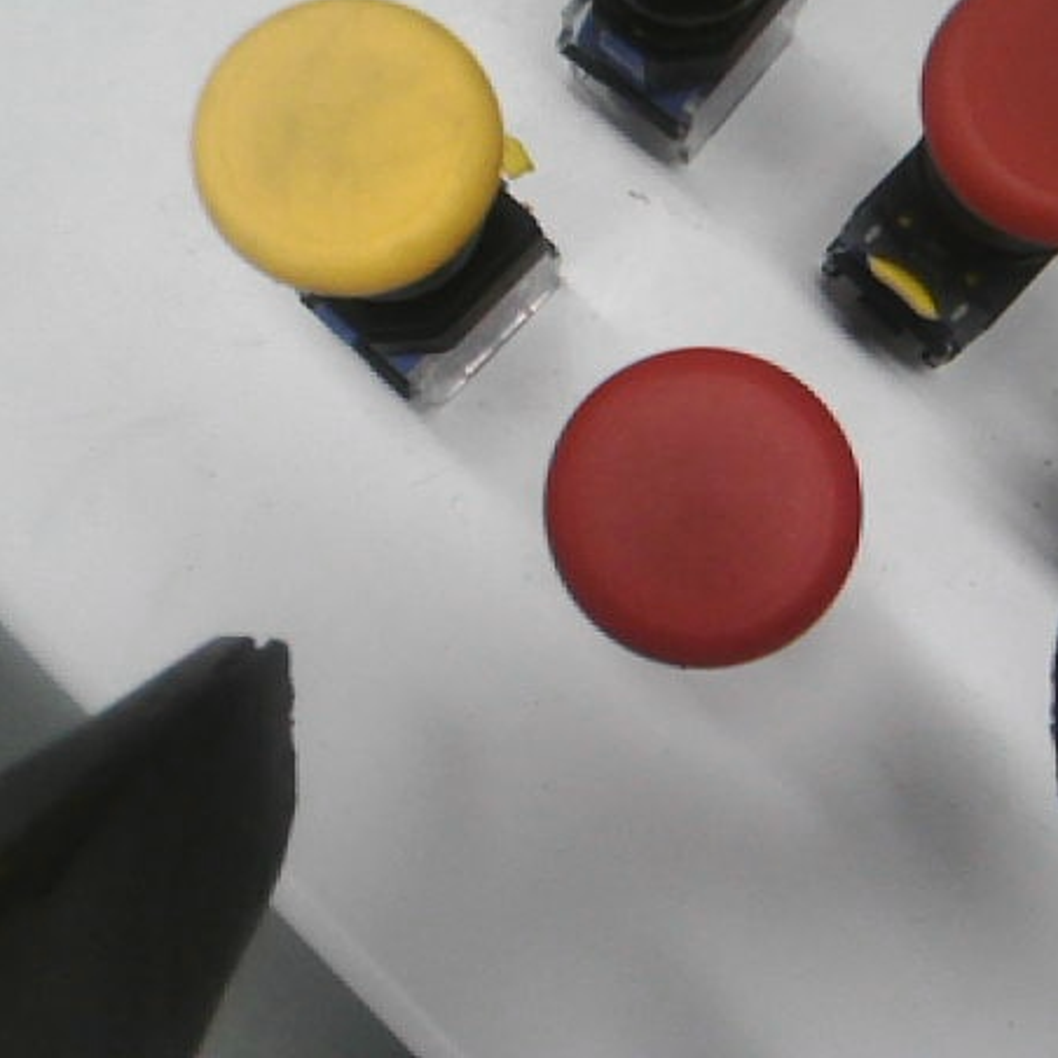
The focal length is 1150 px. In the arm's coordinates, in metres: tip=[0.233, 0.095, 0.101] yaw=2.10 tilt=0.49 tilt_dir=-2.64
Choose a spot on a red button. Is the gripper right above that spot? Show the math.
Red button: pixel (703, 497)
Spot straight below the gripper: (645, 700)
Offset right in the image ≈ 0.004 m
Offset up in the image ≈ 0.030 m
Image right, in the arm's axes = (cos(yaw), sin(yaw)) = (cos(2.10), sin(2.10)) = (-0.505, 0.863)
Image up, in the arm's axes = (-sin(yaw), cos(yaw)) = (-0.863, -0.505)
Move = offset right * image right + offset up * image up = 0.004 * (-0.505, 0.863) + 0.030 * (-0.863, -0.505) = (-0.028, -0.012) m
New position = tip + move = (0.233, 0.095) + (-0.028, -0.012) = (0.205, 0.083) m
Distance to move = sqrt((-0.028)^2 + (-0.012)^2) = 0.030 m
Lined up (within 0.02 m)? 0.030 >= 0.02, so no
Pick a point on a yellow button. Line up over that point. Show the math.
Yellow button: pixel (349, 120)
Spot straight below the gripper: (645, 700)
Offset right in the image ≈ -0.041 m
Offset up in the image ≈ 0.075 m
Image right, in the arm's axes = (cos(yaw), sin(yaw)) = (cos(2.10), sin(2.10)) = (-0.505, 0.863)
Image up, in the arm's axes = (-sin(yaw), cos(yaw)) = (-0.863, -0.505)
Move = offset right * image right + offset up * image up = -0.041 * (-0.505, 0.863) + 0.075 * (-0.863, -0.505) = (-0.044, -0.073) m
New position = tip + move = (0.233, 0.095) + (-0.044, -0.073) = (0.189, 0.022) m
Distance to move = sqrt((-0.044)^2 + (-0.073)^2) = 0.085 m
Already lined up (within 0.02 m)? 0.085 >= 0.02, so no
